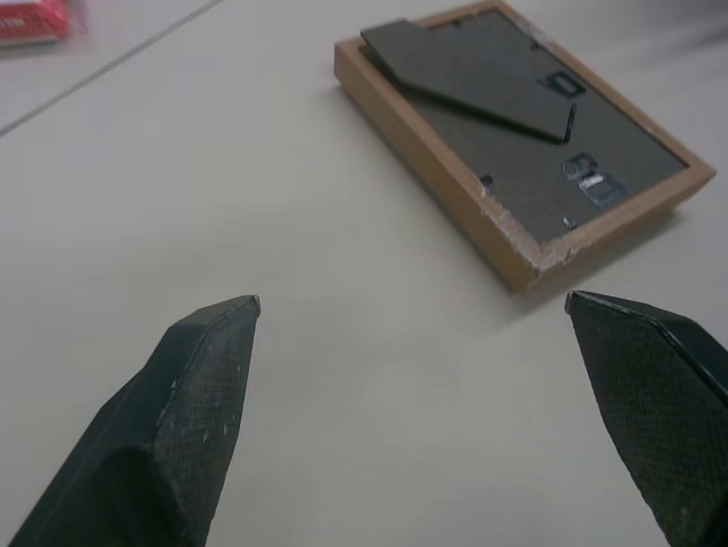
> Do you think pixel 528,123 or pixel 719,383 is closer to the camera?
Pixel 719,383 is closer.
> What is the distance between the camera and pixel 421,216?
I'd estimate 20.3 cm.
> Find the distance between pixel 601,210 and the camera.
18.8 cm from the camera.
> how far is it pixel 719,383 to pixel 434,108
~17.8 cm
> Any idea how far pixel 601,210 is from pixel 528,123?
5.4 cm or so.
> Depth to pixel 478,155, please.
Close to 19.9 cm.
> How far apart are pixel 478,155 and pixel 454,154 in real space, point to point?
About 1.1 cm.
